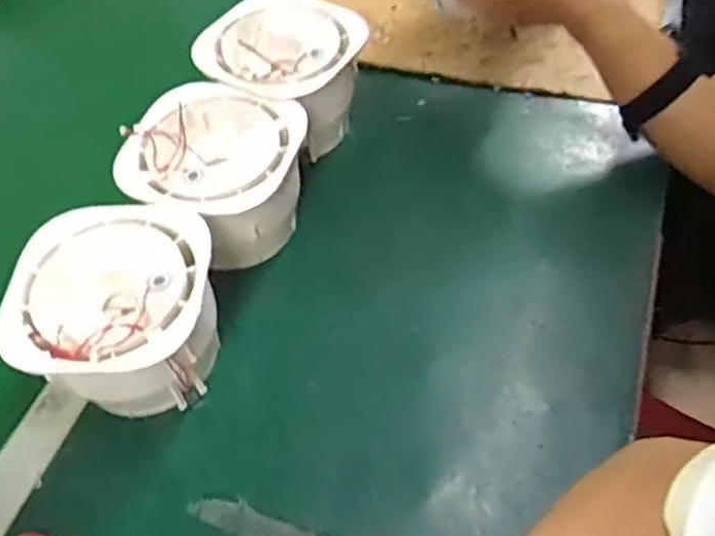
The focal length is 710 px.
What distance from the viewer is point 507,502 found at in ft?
1.567

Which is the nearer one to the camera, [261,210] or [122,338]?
[122,338]

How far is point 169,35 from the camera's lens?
3.363 ft

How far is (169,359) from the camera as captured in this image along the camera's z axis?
1.574 feet

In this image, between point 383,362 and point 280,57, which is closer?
point 383,362

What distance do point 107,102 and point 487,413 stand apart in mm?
752

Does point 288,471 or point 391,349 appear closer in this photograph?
point 288,471

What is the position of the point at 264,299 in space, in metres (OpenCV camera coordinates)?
(-0.079, 0.027, 0.602)

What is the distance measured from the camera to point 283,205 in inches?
23.11

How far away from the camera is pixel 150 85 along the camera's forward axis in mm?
1009

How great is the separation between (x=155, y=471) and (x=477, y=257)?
312mm

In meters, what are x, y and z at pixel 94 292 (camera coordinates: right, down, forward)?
(-0.190, 0.017, 0.514)

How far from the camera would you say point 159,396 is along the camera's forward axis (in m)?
0.519

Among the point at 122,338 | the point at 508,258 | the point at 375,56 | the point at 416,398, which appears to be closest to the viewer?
the point at 122,338

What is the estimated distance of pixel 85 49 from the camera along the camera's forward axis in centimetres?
105.5

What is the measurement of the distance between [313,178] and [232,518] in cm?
32.3

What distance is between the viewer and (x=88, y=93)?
103.0 cm

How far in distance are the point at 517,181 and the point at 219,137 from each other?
27.5 cm

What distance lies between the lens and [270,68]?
0.640 metres

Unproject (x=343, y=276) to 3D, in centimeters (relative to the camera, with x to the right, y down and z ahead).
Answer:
(-1.2, 0.7, 60.9)

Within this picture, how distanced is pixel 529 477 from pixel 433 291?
0.175m

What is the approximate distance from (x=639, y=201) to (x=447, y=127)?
0.195m

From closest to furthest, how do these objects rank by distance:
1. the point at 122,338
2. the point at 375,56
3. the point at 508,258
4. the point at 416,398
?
the point at 122,338 → the point at 416,398 → the point at 508,258 → the point at 375,56
